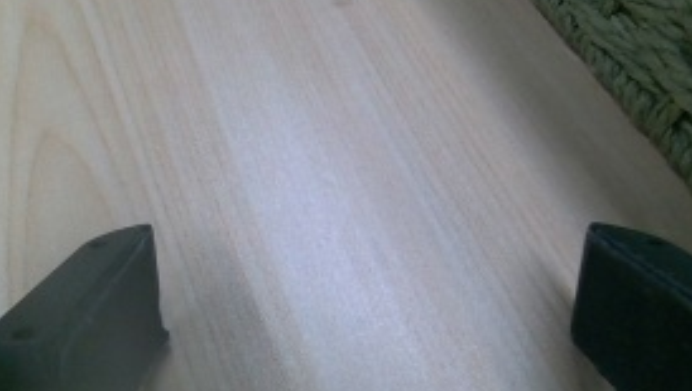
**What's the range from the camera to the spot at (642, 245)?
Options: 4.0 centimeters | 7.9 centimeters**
7.9 centimeters

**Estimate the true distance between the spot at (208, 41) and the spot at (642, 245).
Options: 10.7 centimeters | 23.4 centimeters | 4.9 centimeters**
10.7 centimeters

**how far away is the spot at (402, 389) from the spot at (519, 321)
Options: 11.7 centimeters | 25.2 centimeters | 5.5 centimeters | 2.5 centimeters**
2.5 centimeters

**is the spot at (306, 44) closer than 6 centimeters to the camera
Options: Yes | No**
No

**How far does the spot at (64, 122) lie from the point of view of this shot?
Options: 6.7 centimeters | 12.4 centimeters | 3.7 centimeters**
12.4 centimeters

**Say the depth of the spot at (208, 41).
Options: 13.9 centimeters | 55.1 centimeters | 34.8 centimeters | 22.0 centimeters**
13.9 centimeters

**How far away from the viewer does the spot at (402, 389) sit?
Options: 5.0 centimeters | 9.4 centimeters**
9.4 centimeters

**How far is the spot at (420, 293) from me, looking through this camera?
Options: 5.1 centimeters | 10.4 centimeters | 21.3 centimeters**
10.4 centimeters

